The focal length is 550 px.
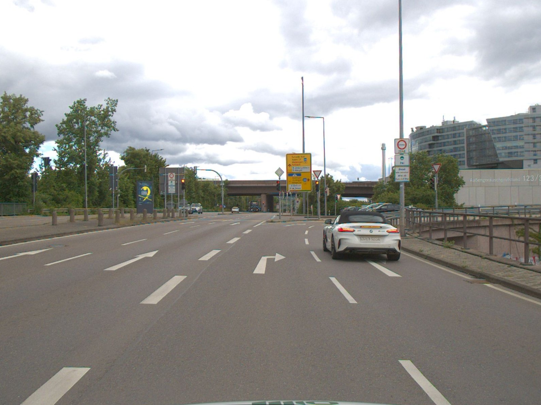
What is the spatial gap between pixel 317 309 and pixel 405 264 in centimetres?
697

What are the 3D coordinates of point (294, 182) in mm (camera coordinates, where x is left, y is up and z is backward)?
(-2153, 1691, -48555)

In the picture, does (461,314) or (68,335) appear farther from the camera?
(461,314)

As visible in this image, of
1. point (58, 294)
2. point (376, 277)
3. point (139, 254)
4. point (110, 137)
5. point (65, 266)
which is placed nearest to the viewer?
point (58, 294)

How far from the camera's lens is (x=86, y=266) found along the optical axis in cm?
1264

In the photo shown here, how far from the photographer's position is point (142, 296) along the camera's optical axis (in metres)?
8.68

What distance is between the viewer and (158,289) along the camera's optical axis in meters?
9.40

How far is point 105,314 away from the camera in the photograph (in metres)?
7.34

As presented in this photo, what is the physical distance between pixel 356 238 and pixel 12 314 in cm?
897

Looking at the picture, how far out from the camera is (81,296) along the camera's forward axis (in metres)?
8.60

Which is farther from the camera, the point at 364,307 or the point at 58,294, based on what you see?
the point at 58,294

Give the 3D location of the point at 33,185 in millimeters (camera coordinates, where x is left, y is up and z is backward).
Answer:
(21339, 1493, -49045)

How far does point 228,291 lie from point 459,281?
16.0 ft

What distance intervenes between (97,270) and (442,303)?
7.23 m

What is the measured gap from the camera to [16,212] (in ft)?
147

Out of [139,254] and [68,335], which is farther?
[139,254]

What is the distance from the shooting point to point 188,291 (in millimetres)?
9276

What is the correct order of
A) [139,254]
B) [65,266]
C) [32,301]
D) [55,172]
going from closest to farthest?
[32,301] → [65,266] → [139,254] → [55,172]

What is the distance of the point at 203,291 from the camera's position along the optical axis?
9273 millimetres

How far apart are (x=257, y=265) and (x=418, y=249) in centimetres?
657

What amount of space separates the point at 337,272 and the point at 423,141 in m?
11.9

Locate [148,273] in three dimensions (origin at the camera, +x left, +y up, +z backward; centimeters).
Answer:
(259, -144, -1163)

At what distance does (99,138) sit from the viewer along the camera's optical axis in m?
67.4
